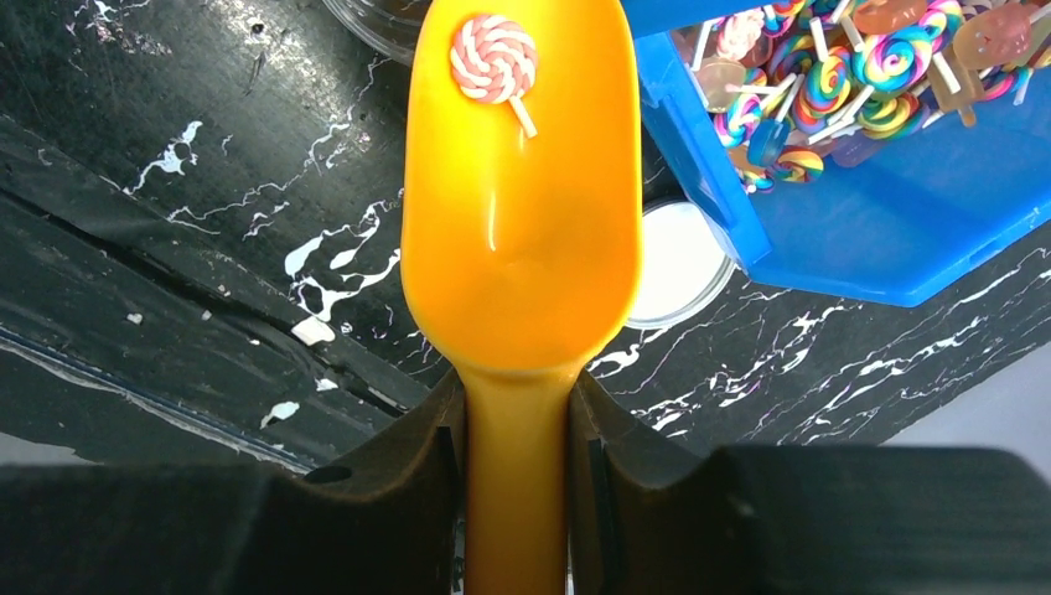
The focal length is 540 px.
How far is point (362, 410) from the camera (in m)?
0.326
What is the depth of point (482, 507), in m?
0.113
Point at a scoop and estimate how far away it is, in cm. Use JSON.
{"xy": [523, 205], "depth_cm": 15.0}
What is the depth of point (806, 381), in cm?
43.0
